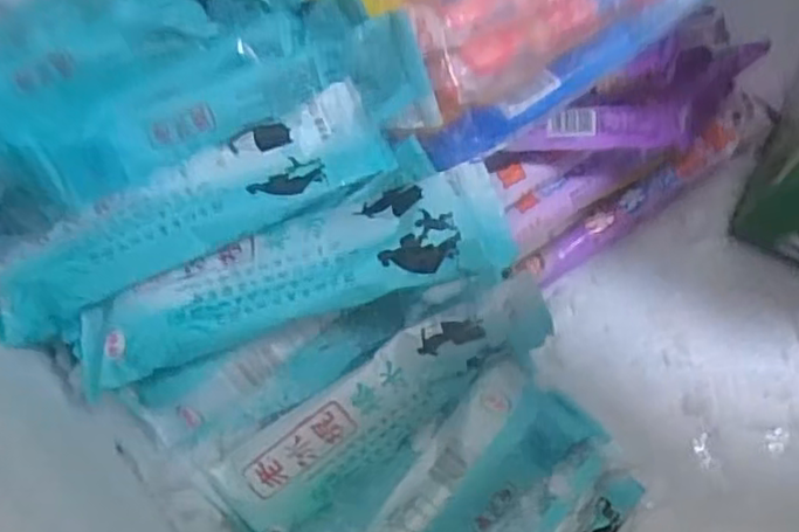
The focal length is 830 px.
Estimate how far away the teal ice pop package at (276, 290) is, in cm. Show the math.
Endpoints: (106, 331), (505, 211)
True size ≈ 18.8 cm
Size in pixels = √((505 - 106)² + (331 - 211)²) = 417 px
Depth = focal length · true size / size in pixels = 830 · 18.8 / 417 = 37.4 cm
